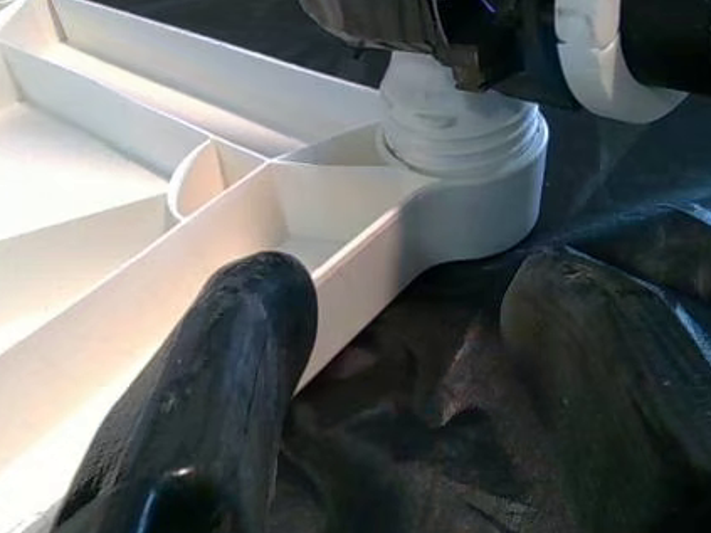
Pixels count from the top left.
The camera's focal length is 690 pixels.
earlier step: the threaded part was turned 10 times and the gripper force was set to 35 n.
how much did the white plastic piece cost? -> the photo doesn't show a price, so i can't tell what it cost.
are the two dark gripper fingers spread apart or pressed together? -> spread apart
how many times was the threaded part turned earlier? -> it was turned 10 times.
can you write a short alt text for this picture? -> a robot gripper's dark fingers near the rounded corner of a ribbed white plastic part on a dark surface.
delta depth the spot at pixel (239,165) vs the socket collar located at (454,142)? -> by 3.4 cm
